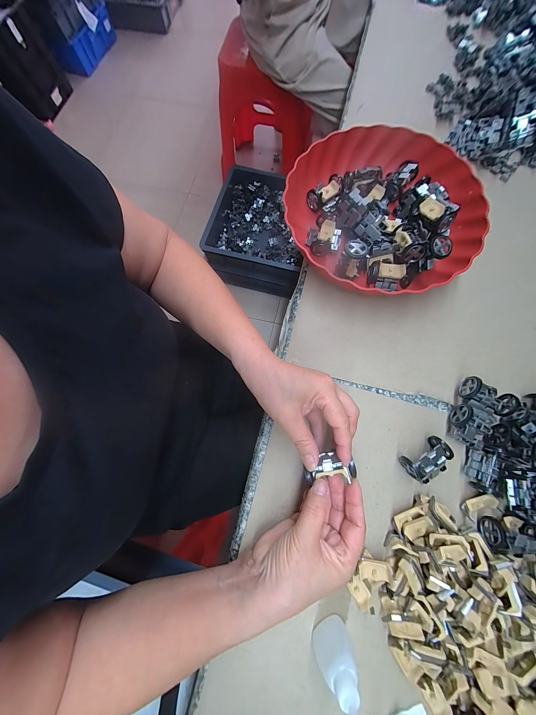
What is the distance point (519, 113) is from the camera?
372 mm

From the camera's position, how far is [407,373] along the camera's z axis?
307mm

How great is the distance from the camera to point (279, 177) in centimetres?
107.4

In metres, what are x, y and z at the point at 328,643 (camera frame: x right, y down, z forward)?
(0.054, 0.258, 0.223)

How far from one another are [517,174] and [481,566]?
20.80 inches

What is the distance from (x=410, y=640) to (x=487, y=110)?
687mm

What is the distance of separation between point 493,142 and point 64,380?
625 millimetres

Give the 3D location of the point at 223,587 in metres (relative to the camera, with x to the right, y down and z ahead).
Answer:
(-0.040, 0.206, 0.222)

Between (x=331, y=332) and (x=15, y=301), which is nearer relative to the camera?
(x=15, y=301)

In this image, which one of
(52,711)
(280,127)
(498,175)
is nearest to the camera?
(52,711)

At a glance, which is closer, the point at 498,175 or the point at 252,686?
the point at 252,686

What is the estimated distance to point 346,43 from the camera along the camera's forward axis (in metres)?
0.852

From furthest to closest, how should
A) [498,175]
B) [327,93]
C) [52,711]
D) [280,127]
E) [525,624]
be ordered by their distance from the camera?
1. [280,127]
2. [327,93]
3. [498,175]
4. [525,624]
5. [52,711]

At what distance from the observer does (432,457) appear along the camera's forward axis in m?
0.253

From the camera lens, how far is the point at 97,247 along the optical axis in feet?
0.564

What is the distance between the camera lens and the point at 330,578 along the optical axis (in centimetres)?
20.7

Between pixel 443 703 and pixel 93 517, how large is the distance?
1.168 feet

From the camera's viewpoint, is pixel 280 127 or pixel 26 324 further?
pixel 280 127

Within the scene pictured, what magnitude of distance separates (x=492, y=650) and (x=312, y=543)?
197mm

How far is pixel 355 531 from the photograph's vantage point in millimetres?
227

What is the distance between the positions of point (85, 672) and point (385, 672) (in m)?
0.272

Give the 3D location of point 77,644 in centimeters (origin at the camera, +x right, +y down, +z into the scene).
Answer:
(-16.6, 25.0, 21.5)

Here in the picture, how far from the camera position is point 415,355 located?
1.032 feet
